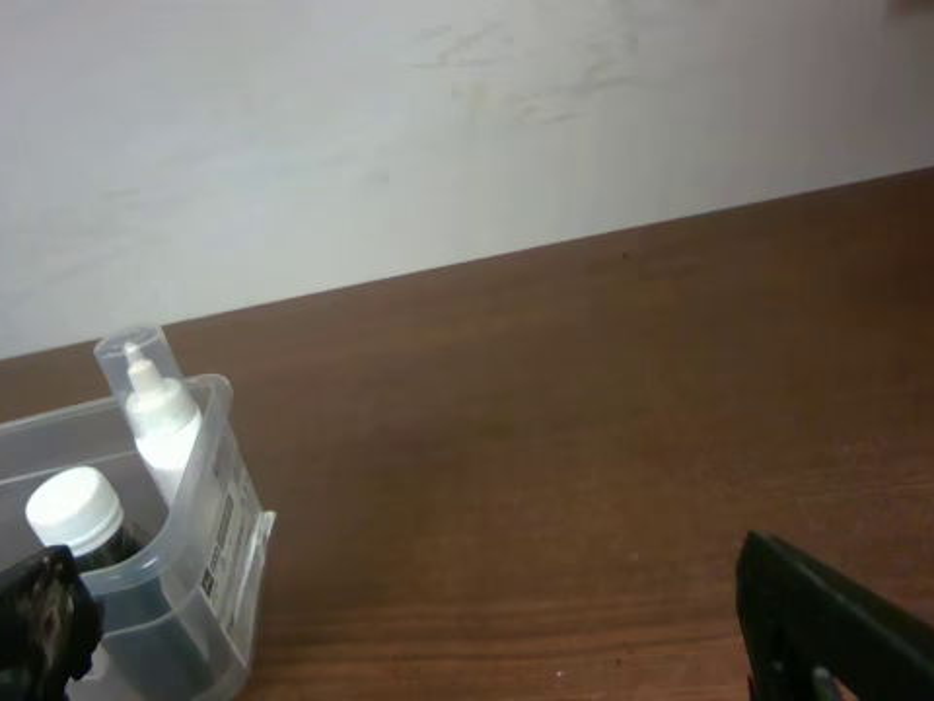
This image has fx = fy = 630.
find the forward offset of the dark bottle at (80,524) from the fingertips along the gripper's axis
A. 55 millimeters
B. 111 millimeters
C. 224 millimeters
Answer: B
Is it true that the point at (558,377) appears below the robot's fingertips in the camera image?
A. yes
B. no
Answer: B
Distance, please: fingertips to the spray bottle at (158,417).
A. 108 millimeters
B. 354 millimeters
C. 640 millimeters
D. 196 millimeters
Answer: D
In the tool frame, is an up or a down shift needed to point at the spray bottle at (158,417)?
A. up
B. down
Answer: B
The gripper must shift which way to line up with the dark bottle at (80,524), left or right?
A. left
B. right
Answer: A
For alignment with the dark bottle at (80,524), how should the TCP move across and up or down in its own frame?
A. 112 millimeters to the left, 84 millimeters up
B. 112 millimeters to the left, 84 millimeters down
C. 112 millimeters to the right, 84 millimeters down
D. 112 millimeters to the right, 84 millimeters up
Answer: B
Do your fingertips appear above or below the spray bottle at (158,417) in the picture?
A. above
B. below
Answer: B
